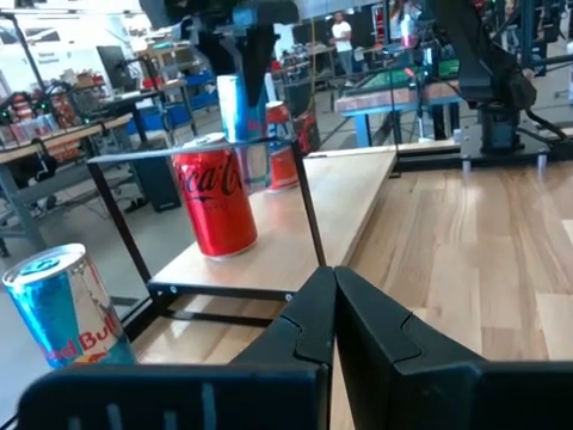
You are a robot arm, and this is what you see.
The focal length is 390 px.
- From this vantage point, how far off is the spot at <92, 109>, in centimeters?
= 351.4
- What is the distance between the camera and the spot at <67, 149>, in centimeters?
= 334.2
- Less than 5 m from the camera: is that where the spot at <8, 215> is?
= yes
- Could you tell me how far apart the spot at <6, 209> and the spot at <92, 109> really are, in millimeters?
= 1101
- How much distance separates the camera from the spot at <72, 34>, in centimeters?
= 412.9
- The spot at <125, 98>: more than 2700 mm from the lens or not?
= yes
